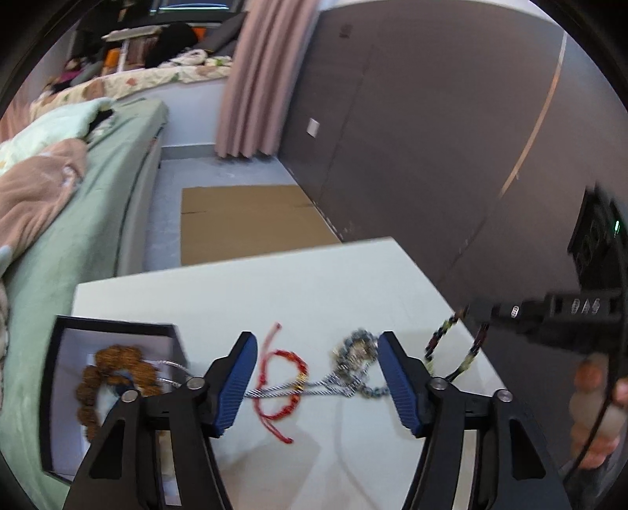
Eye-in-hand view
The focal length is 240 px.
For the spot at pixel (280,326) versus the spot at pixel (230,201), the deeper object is the spot at pixel (230,201).
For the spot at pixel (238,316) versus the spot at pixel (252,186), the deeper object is the spot at pixel (252,186).
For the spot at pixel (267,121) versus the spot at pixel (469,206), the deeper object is the spot at pixel (267,121).
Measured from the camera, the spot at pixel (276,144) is 149.9 cm away.
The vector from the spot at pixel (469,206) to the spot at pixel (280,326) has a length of 60.8 cm.
